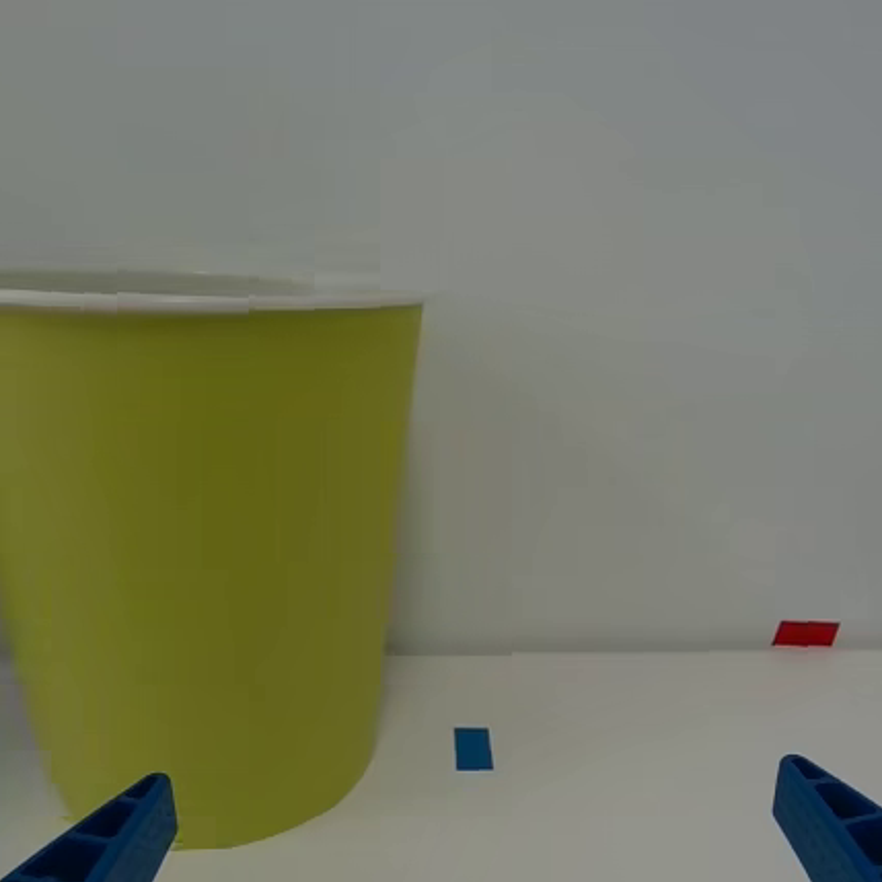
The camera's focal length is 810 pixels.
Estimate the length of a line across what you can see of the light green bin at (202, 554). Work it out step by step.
Physical span ≈ 28.4 cm
Edge pixels: (195, 848), (204, 276)
Span in pixels = sqrt((204 - 195)^2 + (848 - 276)^2) = 572 px
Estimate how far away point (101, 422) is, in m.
0.257
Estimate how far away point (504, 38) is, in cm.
39.2
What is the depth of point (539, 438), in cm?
47.3
